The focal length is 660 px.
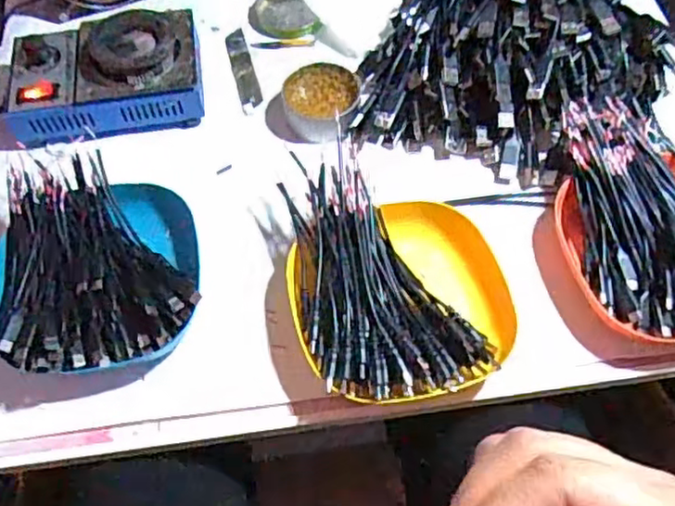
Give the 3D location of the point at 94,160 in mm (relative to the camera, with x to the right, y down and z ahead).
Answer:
(-178, -67, 481)

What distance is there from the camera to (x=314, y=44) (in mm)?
591

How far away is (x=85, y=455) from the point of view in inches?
16.22

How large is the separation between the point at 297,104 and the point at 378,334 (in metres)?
0.222

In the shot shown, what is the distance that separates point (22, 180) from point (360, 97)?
25.9cm

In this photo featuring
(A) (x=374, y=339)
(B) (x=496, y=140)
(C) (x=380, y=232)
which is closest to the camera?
(A) (x=374, y=339)

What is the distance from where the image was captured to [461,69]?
20.35 inches

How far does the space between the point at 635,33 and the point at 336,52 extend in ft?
0.794

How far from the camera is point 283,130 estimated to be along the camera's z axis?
0.544 meters

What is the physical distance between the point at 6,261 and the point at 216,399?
0.564ft

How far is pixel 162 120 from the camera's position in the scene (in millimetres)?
530

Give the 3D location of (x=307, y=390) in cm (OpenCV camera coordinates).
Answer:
(-1.9, 8.9, 42.6)

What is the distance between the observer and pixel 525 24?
0.496 m

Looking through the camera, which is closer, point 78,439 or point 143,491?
point 78,439

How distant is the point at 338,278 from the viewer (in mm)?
422

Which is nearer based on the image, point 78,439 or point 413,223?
point 78,439

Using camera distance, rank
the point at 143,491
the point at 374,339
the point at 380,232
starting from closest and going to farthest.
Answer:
the point at 374,339 → the point at 380,232 → the point at 143,491

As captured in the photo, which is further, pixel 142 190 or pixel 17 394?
pixel 142 190

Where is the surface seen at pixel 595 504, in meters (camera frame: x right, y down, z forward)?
(0.071, 0.069, 0.181)

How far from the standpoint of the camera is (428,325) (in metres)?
0.421

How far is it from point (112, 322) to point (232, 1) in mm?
350

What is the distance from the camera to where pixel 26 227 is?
45.3cm

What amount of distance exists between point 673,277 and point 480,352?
131 millimetres
